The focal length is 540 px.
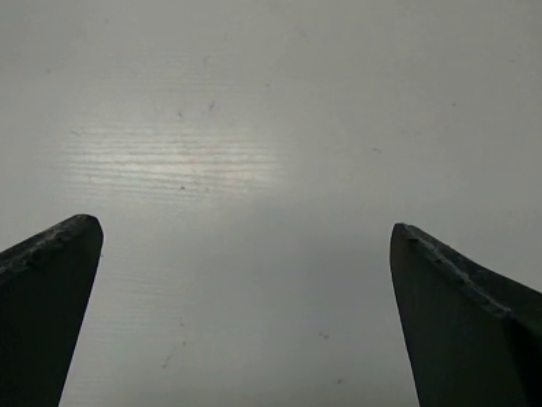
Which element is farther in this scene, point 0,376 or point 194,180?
point 194,180

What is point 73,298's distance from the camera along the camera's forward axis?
13.4cm

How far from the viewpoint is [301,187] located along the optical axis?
0.449 meters

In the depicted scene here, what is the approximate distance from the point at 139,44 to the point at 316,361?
11.90 inches

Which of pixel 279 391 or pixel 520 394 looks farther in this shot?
pixel 279 391

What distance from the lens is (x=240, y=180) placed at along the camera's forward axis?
447 mm

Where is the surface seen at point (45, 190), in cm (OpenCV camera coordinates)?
(-18.7, -1.1, 44.2)

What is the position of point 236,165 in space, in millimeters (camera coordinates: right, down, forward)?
(-29, -32, 447)

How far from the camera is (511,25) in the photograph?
1.484 ft

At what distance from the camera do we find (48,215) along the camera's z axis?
1.451 ft

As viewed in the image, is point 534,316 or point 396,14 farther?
point 396,14

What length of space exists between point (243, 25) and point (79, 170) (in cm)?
18.3

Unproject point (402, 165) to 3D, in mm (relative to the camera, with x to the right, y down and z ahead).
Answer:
(110, -32, 451)

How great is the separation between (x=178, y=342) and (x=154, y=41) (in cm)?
25.1

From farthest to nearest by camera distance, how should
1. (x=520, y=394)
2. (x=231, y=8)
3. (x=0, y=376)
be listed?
(x=231, y=8)
(x=0, y=376)
(x=520, y=394)

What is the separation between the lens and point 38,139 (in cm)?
44.1

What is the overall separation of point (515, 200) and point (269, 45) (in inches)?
9.64

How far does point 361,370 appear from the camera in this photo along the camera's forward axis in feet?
1.486

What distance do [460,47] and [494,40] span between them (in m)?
0.030

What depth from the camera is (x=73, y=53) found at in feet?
1.447

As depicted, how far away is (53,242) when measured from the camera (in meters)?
0.122

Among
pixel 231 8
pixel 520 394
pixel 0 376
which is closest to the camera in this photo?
pixel 520 394

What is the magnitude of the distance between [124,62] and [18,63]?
90 mm
